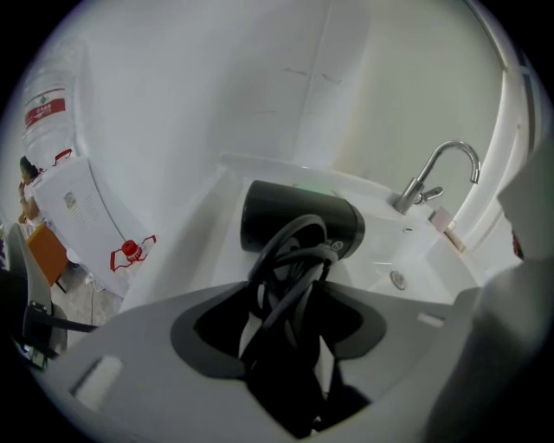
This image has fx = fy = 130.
Query: Tell me how far into the scene point x=281, y=142 sits, measured from the camera. [inches] Round it.
Result: 10
Query: depth of point x=268, y=185
[inches] Round it.
Result: 4
Query: Distance from camera to point x=340, y=289: does it exceed 4 inches?
Result: No.
Query: Which object has the greater depth, point x=184, y=298 or point x=221, y=118?
Result: point x=221, y=118
Query: How far from the camera would you say point x=189, y=230 is? [inches] Round it.
Result: 5
Query: Less than 20 inches from the camera: is that where point x=266, y=114 is?
Result: Yes.
Query: Could you work out the distance between point x=266, y=114 and point x=221, y=118? [inches] Round it.
Result: 4
